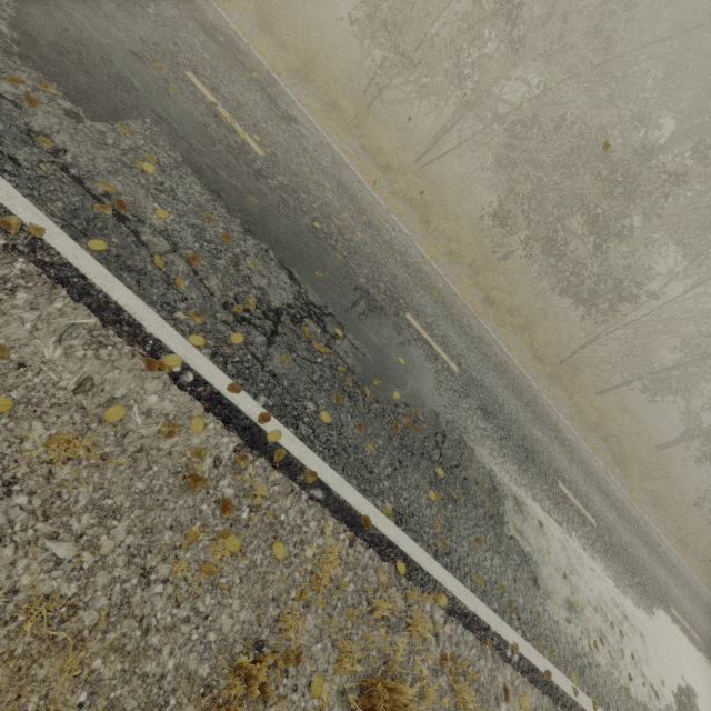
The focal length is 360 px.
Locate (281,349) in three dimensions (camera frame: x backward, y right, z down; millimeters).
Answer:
(-3936, -818, -68)

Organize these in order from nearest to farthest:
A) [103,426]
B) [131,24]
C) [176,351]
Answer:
[103,426], [176,351], [131,24]

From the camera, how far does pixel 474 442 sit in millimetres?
5875

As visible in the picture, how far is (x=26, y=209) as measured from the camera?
2.81 meters

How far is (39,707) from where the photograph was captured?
1.81m

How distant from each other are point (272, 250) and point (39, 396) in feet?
9.66

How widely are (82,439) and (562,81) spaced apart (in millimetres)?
15182

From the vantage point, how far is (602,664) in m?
5.39

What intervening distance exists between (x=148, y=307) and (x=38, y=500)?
1625mm

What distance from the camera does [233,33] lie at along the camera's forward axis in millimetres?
7535

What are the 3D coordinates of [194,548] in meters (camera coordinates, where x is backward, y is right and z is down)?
(-2.63, -1.19, 1.42)

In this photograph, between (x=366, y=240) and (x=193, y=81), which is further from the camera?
(x=366, y=240)

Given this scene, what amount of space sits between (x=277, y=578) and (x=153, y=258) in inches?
121

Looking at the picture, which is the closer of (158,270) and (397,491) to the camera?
(158,270)

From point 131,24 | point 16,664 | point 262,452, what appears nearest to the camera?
point 16,664

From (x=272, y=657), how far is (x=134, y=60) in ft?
21.7

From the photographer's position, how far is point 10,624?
1.88 meters

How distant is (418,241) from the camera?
9992mm

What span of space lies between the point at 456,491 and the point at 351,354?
2374 mm

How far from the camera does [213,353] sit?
11.0 feet

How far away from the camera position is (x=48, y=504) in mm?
2199

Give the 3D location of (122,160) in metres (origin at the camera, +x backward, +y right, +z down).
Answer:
(-3.66, -2.39, -2.01)

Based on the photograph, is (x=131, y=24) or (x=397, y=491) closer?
(x=397, y=491)
